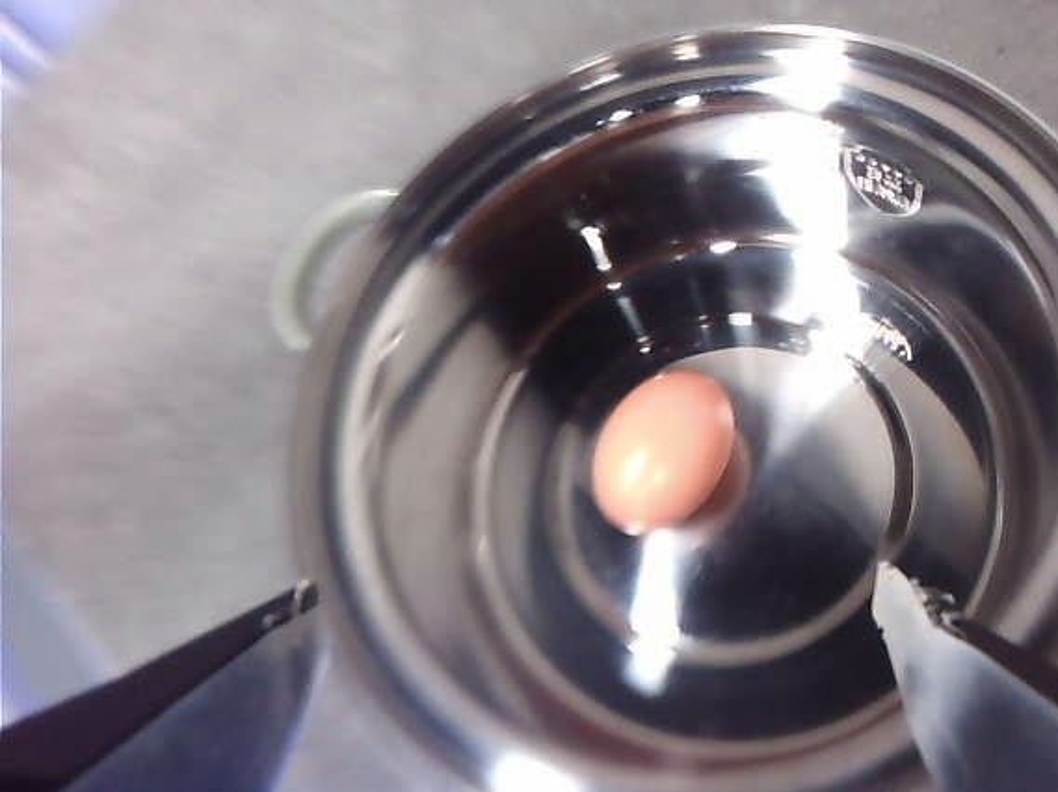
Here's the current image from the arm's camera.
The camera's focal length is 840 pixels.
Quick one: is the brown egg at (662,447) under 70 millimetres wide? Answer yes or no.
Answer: yes
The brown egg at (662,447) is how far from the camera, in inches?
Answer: Maybe 10.7 inches.
